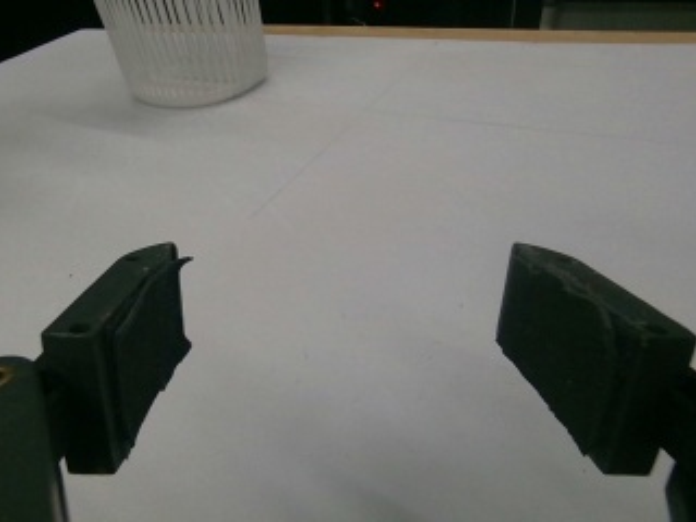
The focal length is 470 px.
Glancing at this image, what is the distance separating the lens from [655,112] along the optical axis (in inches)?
11.39

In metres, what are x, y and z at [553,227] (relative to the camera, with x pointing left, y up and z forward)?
(-0.092, 0.015, 0.222)

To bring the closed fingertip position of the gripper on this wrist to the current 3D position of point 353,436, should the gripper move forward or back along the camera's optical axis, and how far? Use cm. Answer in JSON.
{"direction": "forward", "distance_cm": 3.8}

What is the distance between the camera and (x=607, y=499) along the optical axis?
5.30 inches

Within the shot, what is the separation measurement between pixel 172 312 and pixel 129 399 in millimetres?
21

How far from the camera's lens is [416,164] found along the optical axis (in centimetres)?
27.1

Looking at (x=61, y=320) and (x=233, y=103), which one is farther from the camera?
(x=233, y=103)

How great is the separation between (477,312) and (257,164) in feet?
0.541

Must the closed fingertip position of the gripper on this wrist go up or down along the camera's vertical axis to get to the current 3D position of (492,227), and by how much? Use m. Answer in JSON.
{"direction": "up", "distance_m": 0.022}

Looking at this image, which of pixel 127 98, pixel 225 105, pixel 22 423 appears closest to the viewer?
pixel 22 423

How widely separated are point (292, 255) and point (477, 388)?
0.100 metres

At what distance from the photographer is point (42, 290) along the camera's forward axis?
0.213 meters

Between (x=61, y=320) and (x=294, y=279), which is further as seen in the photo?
(x=294, y=279)

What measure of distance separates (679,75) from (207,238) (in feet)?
1.020

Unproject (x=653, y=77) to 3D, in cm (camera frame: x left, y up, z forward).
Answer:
(-19.4, 11.8, 32.0)

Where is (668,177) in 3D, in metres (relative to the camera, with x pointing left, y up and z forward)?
(-0.154, 0.041, 0.242)

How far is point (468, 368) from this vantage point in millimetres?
168

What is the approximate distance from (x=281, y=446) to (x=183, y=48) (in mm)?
292

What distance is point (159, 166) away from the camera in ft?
0.972

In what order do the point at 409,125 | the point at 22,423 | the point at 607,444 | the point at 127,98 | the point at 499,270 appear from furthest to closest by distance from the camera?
the point at 127,98 > the point at 409,125 > the point at 499,270 > the point at 607,444 > the point at 22,423

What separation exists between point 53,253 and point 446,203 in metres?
0.205

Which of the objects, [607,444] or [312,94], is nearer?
[607,444]

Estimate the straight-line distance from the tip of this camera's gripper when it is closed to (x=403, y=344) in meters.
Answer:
0.073

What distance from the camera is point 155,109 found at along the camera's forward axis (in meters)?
0.368

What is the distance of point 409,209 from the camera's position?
23.9 cm

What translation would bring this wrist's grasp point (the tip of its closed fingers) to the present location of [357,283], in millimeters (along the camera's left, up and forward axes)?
(-6, -3, 90)

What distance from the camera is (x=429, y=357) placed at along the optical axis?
0.172 metres
